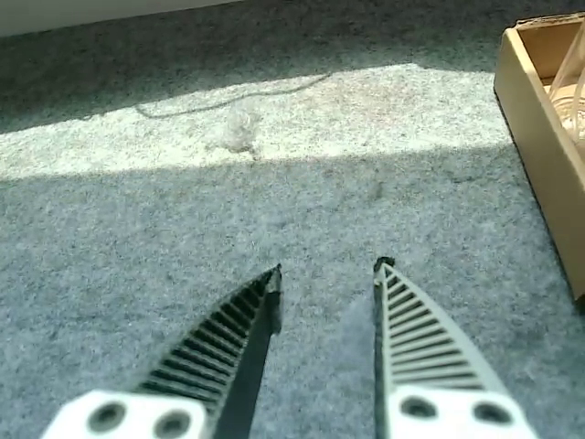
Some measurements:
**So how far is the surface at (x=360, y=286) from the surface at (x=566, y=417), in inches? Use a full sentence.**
Measured in 3D, the distance from the surface at (x=360, y=286) to the surface at (x=566, y=417) is 3.9 in.

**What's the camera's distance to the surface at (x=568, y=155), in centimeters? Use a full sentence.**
The surface at (x=568, y=155) lies at roughly 18.2 cm from the camera.

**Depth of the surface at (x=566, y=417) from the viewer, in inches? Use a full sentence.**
The surface at (x=566, y=417) lies at roughly 6.5 in from the camera.

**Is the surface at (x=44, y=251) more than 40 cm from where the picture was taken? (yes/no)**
No

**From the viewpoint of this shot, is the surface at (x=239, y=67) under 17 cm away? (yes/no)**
No

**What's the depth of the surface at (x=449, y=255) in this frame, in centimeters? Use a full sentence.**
In camera coordinates, the surface at (x=449, y=255) has a depth of 21.0 cm.

